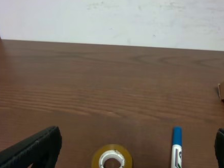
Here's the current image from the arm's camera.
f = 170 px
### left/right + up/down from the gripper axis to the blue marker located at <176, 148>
6 cm to the right, 13 cm down

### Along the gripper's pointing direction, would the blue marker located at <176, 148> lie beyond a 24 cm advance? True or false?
False

